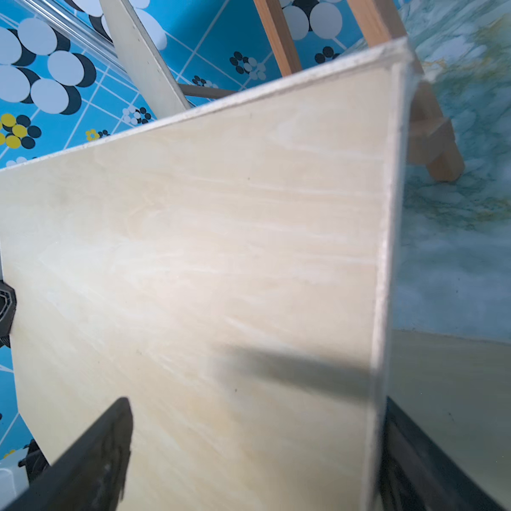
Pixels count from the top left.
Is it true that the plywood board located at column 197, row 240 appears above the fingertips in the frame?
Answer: Yes.
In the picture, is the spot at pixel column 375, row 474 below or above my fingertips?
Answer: The spot at pixel column 375, row 474 appears below the fingertips in the picture.
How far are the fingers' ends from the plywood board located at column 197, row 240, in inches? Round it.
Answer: The gap from the gripper tips to the plywood board located at column 197, row 240 is around 2 inches.
